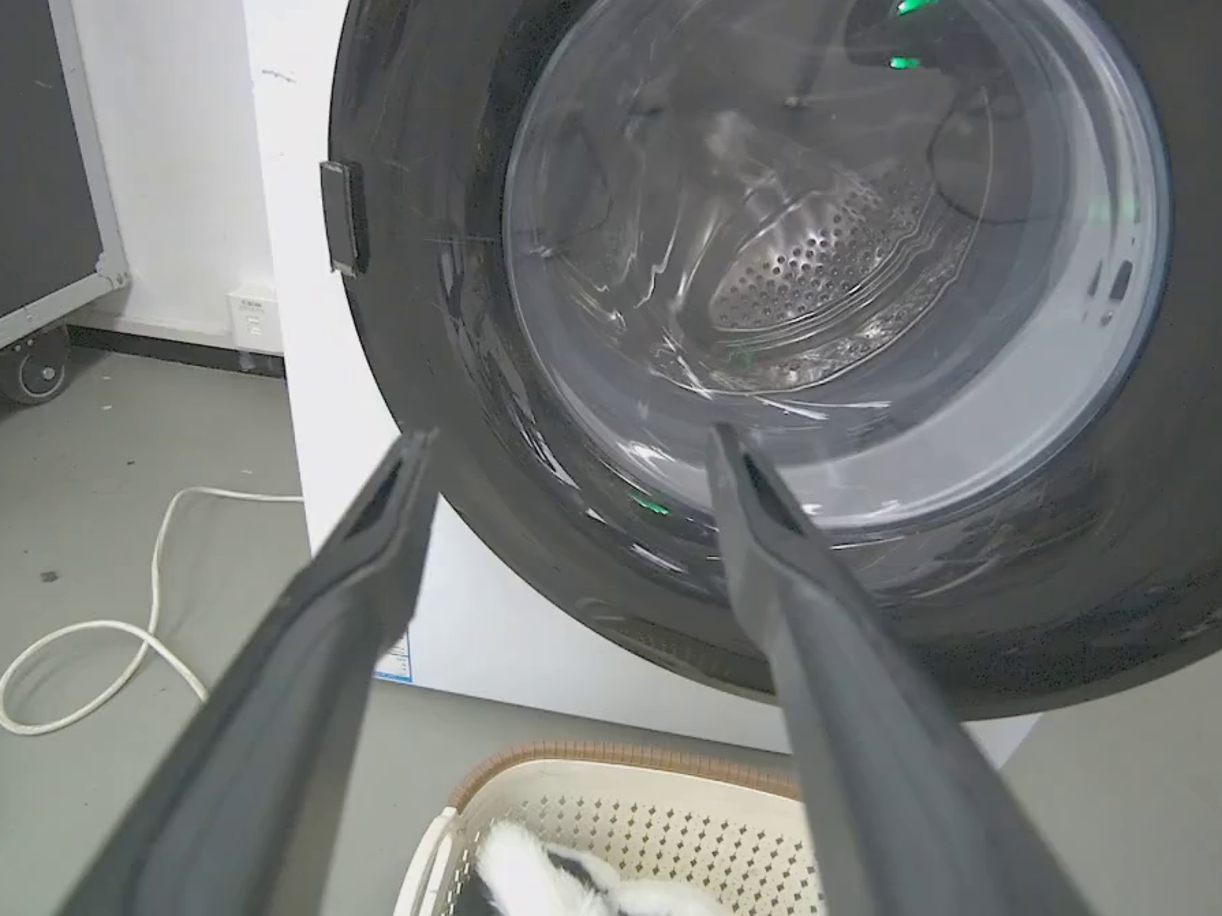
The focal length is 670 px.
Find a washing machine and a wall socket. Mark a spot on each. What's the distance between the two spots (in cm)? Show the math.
Washing machine: at (981, 208), depth: about 37.8 cm
Wall socket: at (251, 299), depth: about 106.1 cm
Gap across the image: about 76.6 cm
Depth gap = 106.1 - 37.8 = 68.3 cm
Straight-line distance = sqrt(gap across the image^2 + depth gap^2) = sqrt(76.6^2 + 68.3^2) = 102.6 cm
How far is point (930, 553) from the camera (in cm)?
41.4
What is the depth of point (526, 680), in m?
0.589
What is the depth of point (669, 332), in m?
0.448
